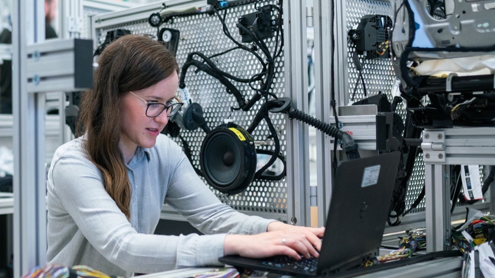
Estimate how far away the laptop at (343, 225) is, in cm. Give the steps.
Edge pixels: (248, 268), (397, 153)
True size ~ 30.9 cm
Apparent size = sqrt((397 - 248)**2 + (268 - 153)**2) = 188 px
Focal length ~ 630 px
Depth = focal length * true size / apparent size = 630 * 30.9 / 188 = 103.5 cm
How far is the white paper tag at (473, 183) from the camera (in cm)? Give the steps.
Edge pixels: (469, 164), (473, 200)
True size ~ 8.3 cm
Apparent size = sqrt((473 - 469)**2 + (200 - 164)**2) = 36 px
Depth = focal length * true size / apparent size = 630 * 8.3 / 36 = 145.2 cm
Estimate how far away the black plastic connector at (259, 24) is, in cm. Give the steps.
Edge pixels: (238, 29), (274, 20)
True size ~ 9.6 cm
Apparent size = sqrt((274 - 238)**2 + (29 - 20)**2) = 37 px
Depth = focal length * true size / apparent size = 630 * 9.6 / 37 = 163.5 cm
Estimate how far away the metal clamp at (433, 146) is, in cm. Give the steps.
Edge pixels: (433, 130), (433, 163)
True size ~ 7.0 cm
Apparent size = 163 - 130 = 33 px
Depth = focal length * true size / apparent size = 630 * 7.0 / 33 = 133.6 cm
